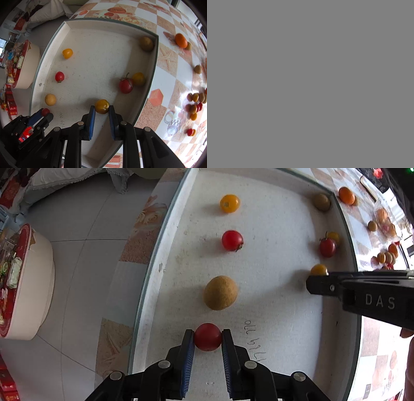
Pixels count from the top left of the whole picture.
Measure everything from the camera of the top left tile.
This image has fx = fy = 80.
Where along the depth axis is the surface at (82,129), counting from the camera in cm? No need to be exact. Spell it out. -> seven centimetres
From the camera's point of view, is the yellow tomato at (102,106) more than 20 centimetres away? -> nope
How far away does the brown fruit at (146,44) sit from the point where this was shot in cm? No need to be exact. Spell it out. -> ten centimetres
